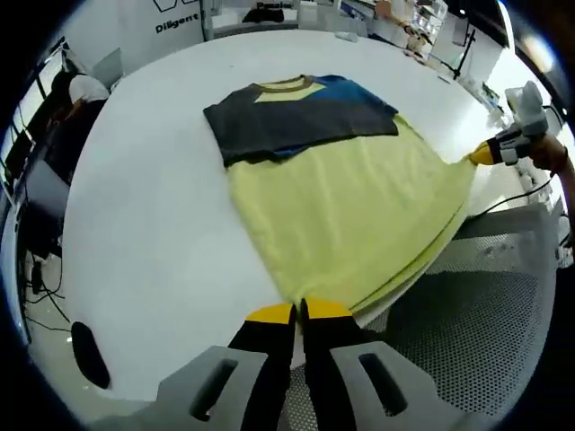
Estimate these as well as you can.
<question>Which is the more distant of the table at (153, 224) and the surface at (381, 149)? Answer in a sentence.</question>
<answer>In this photo, of the table at (153, 224) and the surface at (381, 149), the more distant one is the surface at (381, 149).</answer>
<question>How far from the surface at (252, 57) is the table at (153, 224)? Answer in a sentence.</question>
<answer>A straight line from the table at (153, 224) to the surface at (252, 57) would be 54.4 cm long.</answer>
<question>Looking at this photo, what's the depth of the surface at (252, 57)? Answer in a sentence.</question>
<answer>Measured from the camera, the surface at (252, 57) is 41.8 cm away.</answer>
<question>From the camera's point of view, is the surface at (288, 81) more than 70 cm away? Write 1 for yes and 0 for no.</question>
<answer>0</answer>
